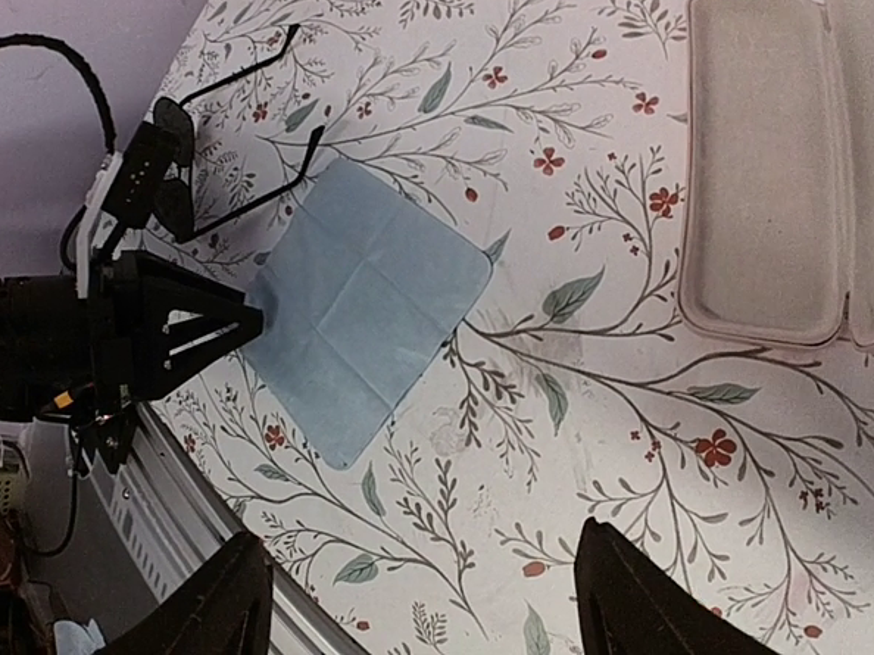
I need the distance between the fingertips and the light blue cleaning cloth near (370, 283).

18.5 centimeters

